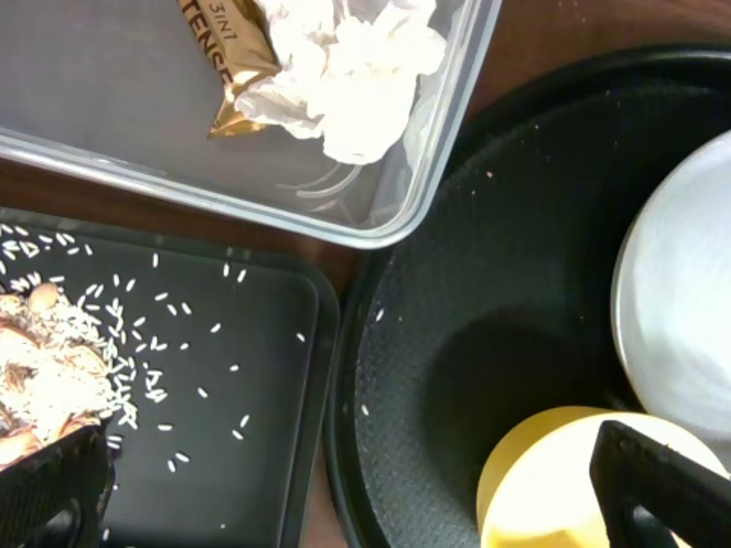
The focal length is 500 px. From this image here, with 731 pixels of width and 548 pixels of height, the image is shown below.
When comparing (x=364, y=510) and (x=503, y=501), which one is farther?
(x=364, y=510)

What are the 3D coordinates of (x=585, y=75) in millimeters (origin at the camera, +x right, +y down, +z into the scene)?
(108, -97, 242)

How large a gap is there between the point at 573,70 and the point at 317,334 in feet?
0.596

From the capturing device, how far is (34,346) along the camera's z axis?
0.775ft

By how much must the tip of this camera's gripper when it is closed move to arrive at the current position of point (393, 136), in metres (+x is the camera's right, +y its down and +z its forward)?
(0.014, -0.091, 0.109)

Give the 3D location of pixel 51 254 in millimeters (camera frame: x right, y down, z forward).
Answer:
(-157, -10, 242)

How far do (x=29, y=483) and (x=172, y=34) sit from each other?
22.8cm

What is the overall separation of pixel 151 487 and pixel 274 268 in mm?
131

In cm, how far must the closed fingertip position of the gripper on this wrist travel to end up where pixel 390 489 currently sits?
18.7

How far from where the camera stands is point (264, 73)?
0.702 ft

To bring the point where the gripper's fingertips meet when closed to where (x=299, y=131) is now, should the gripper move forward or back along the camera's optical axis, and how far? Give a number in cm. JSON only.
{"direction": "forward", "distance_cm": 11.2}

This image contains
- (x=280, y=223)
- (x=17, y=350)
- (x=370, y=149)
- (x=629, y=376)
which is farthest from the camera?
(x=629, y=376)

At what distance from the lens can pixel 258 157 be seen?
0.245m

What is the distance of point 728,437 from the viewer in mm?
268

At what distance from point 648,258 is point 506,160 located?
9.1 centimetres

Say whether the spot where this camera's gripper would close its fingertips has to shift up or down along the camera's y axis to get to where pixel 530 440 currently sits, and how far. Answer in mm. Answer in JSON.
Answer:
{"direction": "down", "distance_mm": 43}

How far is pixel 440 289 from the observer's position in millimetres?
258

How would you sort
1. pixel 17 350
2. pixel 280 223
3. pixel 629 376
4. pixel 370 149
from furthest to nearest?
pixel 629 376
pixel 17 350
pixel 370 149
pixel 280 223

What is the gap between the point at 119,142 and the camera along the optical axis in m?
0.240

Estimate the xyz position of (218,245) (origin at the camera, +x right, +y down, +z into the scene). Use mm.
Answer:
(-74, -14, 248)

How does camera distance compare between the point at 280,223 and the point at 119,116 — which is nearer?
the point at 280,223

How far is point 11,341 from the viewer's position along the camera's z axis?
23.3 cm

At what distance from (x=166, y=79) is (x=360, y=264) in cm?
13.1

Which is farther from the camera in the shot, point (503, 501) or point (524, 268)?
point (524, 268)

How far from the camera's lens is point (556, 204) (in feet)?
0.853

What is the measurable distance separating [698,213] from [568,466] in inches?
5.92

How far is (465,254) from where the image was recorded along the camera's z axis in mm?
258
